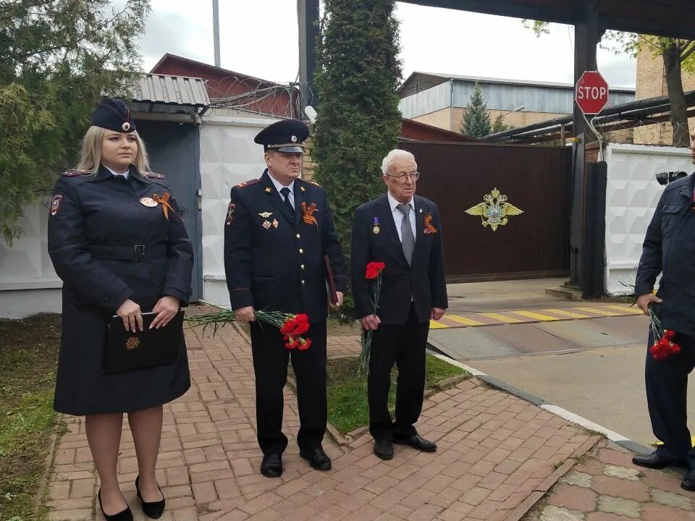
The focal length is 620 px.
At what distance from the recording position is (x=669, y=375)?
3466 millimetres

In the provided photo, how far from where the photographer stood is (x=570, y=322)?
7.57 meters

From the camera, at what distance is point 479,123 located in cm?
3338

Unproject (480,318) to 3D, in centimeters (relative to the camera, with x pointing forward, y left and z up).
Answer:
(775, -168, -73)

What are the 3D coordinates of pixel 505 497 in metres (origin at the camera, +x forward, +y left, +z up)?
(3.21, -0.83, -1.24)

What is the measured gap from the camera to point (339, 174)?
5.77 m

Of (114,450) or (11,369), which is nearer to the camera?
(114,450)

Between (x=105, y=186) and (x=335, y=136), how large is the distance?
3.12 metres

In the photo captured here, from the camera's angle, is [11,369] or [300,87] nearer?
[11,369]

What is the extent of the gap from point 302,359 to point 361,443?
2.57ft

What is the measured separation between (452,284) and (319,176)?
539 cm

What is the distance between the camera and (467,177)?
921 cm

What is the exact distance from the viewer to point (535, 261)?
1001cm

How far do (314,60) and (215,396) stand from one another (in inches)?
173

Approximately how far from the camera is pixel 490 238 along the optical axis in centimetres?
956

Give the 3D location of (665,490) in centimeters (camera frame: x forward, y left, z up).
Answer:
(326, -171, -124)

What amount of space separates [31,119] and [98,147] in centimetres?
311

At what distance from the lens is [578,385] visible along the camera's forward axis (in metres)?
5.37

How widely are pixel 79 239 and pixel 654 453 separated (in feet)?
10.9

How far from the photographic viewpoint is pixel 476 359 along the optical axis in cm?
613

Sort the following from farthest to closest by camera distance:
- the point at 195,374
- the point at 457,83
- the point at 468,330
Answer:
1. the point at 457,83
2. the point at 468,330
3. the point at 195,374

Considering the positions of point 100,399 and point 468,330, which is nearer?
point 100,399

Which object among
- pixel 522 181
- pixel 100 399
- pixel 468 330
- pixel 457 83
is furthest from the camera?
pixel 457 83
